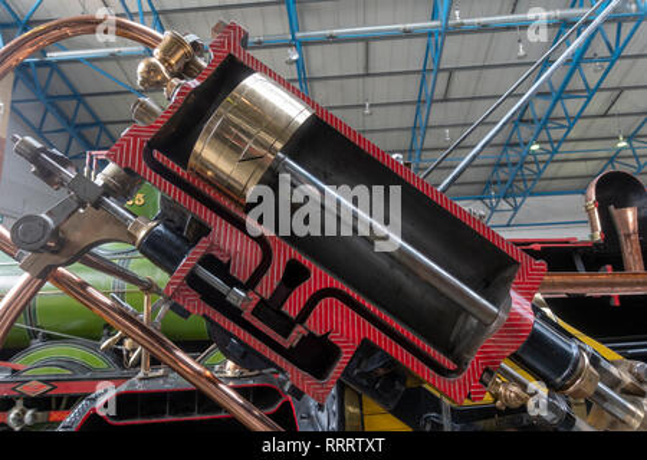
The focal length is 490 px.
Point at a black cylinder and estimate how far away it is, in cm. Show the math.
Pixel: (548, 355)
Edges: (531, 332), (570, 380)
Size in the image = √((570 - 531)² + (380 - 332)²) = 62 px
True size ≈ 9.1 cm
Depth = focal length × true size / size in the image = 490 × 9.1 / 62 = 71.9 cm
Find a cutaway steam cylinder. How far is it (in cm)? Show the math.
Pixel: (322, 160)
Edges: (190, 94), (501, 324)
Size in the image = √((501 - 190)² + (324 - 94)²) = 387 px
True size ≈ 60.6 cm
Depth = focal length × true size / size in the image = 490 × 60.6 / 387 = 76.7 cm
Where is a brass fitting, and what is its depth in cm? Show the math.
Pixel: (170, 62)
Edges: (138, 82), (200, 43)
Size in the image = √((200 - 138)² + (82 - 43)²) = 73 px
True size ≈ 11.3 cm
Depth = focal length × true size / size in the image = 490 × 11.3 / 73 = 75.8 cm
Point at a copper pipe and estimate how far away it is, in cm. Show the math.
Pixel: (164, 350)
Edges: (55, 272), (279, 430)
Size in the image = √((279 - 55)² + (430 - 272)²) = 274 px
True size ≈ 45.0 cm
Depth = focal length × true size / size in the image = 490 × 45.0 / 274 = 80.5 cm
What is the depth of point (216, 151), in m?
0.667
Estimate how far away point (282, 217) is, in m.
0.731
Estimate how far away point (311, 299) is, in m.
0.693
